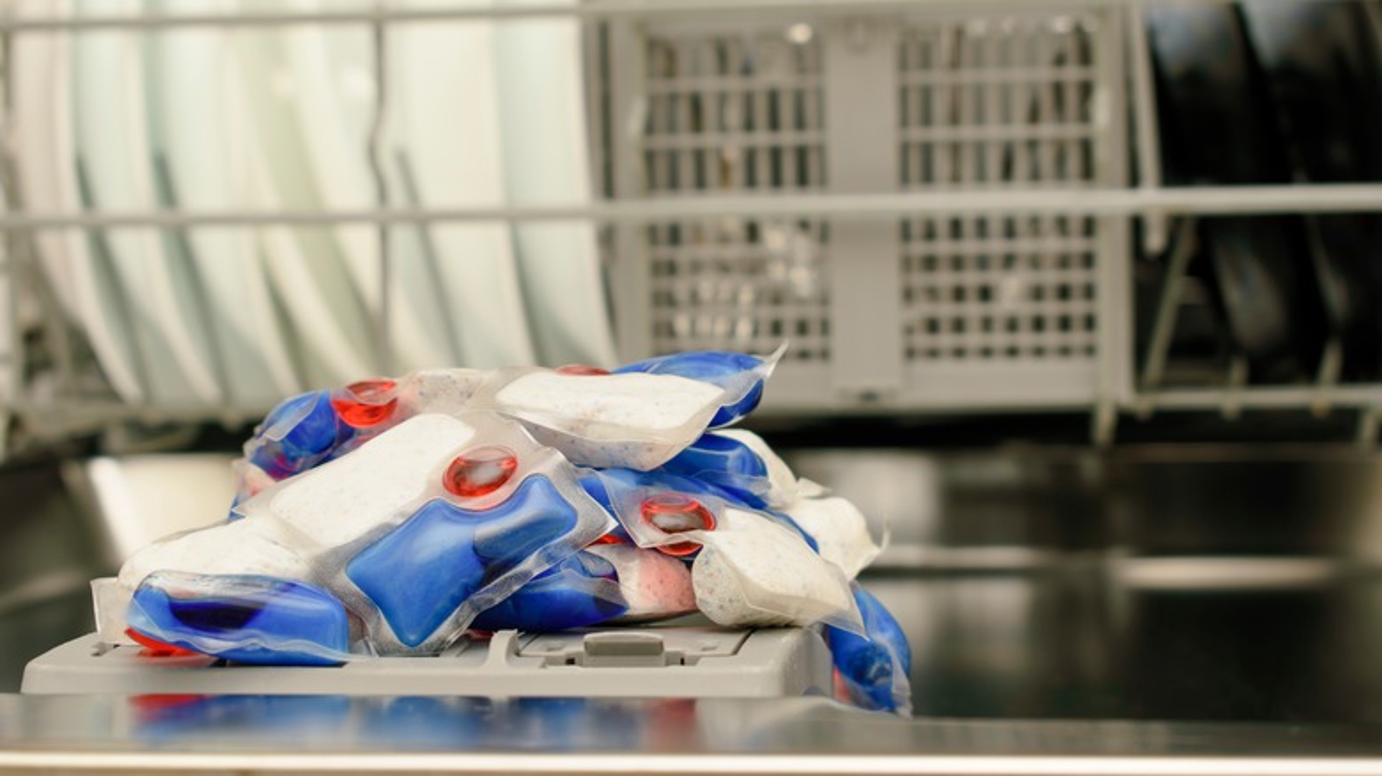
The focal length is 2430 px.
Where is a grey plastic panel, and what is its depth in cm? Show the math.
Pixel: (475, 670)
Opposite edges: (29, 677), (830, 663)
Size in the image = sqrt((830 - 29)^2 + (677 - 663)^2) = 801 px
Actual size: about 14.6 cm
Depth = focal length * actual size / size in the image = 2430 * 14.6 / 801 = 44.3 cm
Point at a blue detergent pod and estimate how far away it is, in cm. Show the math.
Pixel: (456, 555)
Opposite edges: (371, 599), (564, 498)
Size in the image = sqrt((564 - 371)^2 + (599 - 498)^2) = 218 px
Actual size: about 4.1 cm
Depth = focal length * actual size / size in the image = 2430 * 4.1 / 218 = 45.7 cm
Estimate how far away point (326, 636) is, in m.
0.447
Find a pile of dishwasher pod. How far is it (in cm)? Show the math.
Pixel: (514, 523)
Opposite edges: (96, 594), (861, 516)
Size in the image = sqrt((861 - 96)^2 + (594 - 516)^2) = 769 px
Actual size: about 14.9 cm
Depth = focal length * actual size / size in the image = 2430 * 14.9 / 769 = 47.1 cm
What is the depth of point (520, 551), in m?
0.459
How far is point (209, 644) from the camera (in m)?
0.441
